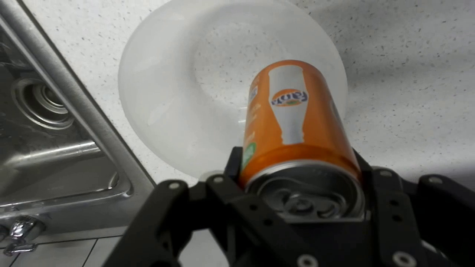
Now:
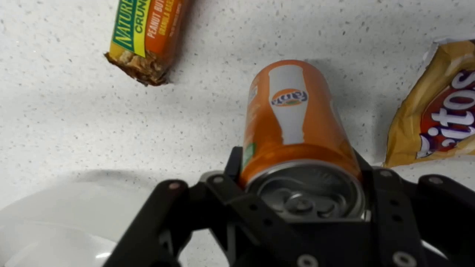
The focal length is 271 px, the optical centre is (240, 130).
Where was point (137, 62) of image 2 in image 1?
out of view
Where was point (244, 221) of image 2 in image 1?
on the gripper
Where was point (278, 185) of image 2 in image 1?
moved
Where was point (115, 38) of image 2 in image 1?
out of view
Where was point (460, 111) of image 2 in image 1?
out of view
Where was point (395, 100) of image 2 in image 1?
out of view
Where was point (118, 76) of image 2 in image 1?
out of view
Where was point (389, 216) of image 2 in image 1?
on the gripper
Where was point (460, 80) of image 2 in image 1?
out of view
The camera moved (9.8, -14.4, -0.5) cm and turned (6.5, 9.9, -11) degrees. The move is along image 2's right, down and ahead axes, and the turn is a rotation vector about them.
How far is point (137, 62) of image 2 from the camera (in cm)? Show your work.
In image 1: out of view, so can't triangulate
Depth ≈ 19.5 cm
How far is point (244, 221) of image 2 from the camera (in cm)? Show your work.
In image 1: it moves with the camera, so can't triangulate
Depth ≈ 8.6 cm
